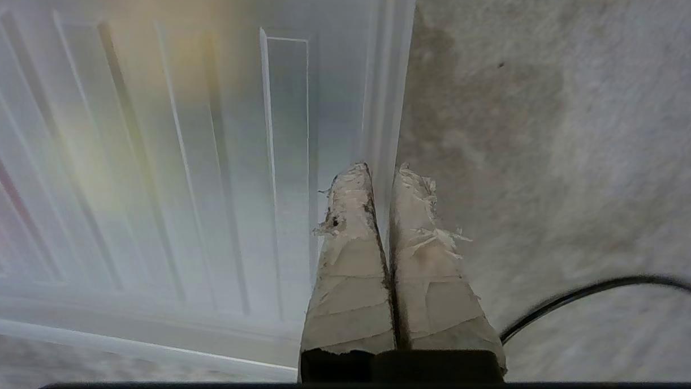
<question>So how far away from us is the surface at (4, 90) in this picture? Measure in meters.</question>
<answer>0.232 m.</answer>
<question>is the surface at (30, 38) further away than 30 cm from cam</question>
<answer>No.</answer>
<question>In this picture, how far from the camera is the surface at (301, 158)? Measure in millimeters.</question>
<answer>239 mm.</answer>
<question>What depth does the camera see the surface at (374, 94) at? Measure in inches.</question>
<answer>8.4 in.</answer>
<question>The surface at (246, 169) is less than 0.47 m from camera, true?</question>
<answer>Yes.</answer>
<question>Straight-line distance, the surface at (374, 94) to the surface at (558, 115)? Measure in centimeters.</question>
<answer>11.6 cm.</answer>
